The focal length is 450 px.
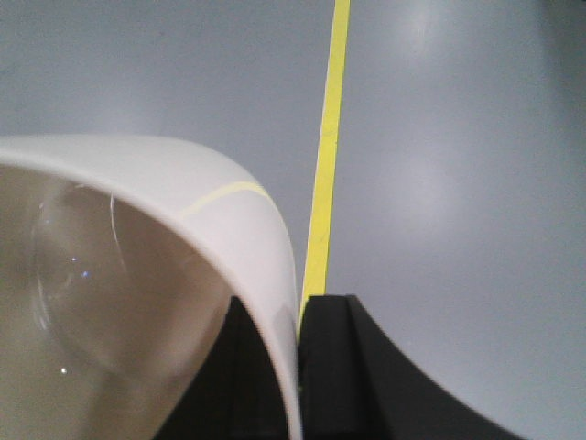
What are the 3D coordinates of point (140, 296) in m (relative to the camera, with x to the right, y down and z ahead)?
(-0.064, 0.038, 0.191)

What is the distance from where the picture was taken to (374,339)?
96 mm

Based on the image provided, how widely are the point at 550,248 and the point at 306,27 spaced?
1.148 m

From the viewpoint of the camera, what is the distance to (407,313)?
1102 mm

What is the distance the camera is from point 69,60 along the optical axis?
1685 mm

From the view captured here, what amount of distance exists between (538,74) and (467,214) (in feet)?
2.151

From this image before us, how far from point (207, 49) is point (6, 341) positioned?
165.3 cm

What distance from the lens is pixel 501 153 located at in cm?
136.5

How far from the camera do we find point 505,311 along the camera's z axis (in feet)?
3.603

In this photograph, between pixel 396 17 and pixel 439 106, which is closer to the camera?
pixel 439 106

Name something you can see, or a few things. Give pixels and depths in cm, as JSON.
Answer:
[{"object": "white bin", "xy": [137, 274], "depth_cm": 18.9}]

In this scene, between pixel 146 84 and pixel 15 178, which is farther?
pixel 146 84

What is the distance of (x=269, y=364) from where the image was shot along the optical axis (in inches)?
3.56

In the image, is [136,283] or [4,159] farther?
[136,283]

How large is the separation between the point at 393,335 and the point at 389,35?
3.940ft

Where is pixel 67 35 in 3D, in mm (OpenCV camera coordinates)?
(-876, -659, 1771)

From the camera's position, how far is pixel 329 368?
93 millimetres

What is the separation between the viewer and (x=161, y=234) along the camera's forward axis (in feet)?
0.590
